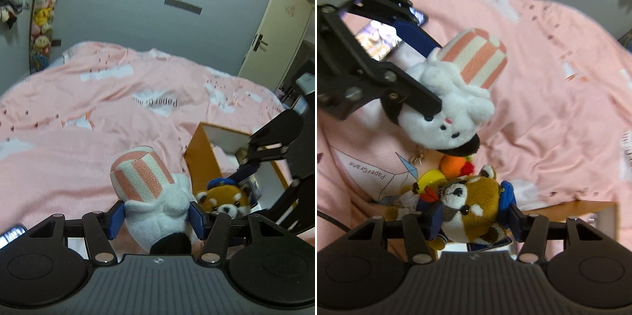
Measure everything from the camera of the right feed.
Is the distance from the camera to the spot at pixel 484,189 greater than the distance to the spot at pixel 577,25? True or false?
false
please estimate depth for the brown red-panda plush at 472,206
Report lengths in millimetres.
119
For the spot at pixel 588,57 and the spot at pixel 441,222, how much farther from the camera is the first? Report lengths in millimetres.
231
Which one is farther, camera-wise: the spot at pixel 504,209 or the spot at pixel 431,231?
spot at pixel 504,209
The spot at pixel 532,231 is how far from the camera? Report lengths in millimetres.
75
